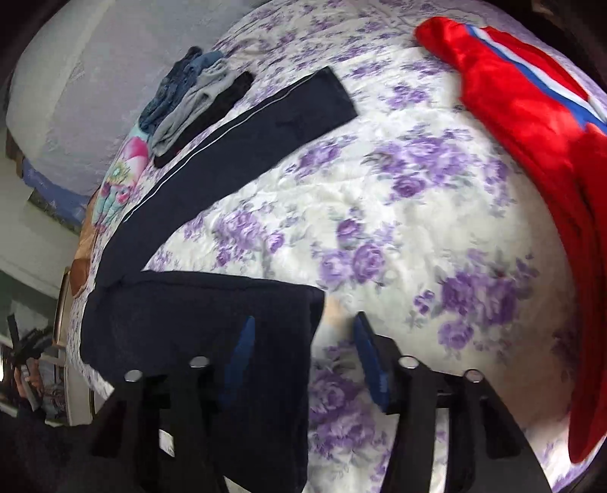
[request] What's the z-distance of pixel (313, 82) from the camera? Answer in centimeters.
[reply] 24.2 cm
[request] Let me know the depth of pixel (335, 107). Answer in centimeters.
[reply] 19.9 cm
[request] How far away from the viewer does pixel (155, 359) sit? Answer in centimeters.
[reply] 17.7 cm
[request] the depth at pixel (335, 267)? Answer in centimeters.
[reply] 13.6 cm
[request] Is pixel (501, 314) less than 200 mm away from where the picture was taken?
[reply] yes
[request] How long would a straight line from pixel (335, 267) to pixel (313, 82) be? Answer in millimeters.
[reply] 260 mm
